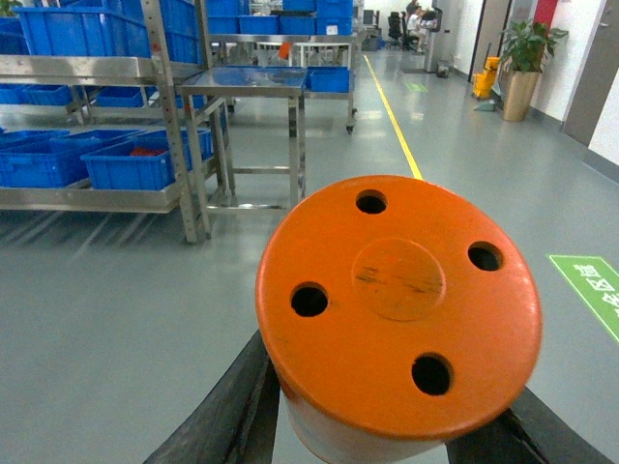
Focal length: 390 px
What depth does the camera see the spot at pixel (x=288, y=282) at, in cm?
around 6.5 cm

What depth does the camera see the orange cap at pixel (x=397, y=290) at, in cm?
around 6.3 cm

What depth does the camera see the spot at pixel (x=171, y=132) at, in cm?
around 164.7 cm

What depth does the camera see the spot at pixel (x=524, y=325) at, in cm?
around 6.4 cm

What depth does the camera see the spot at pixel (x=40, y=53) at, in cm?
around 141.7 cm

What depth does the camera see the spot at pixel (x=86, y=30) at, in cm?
around 137.8 cm

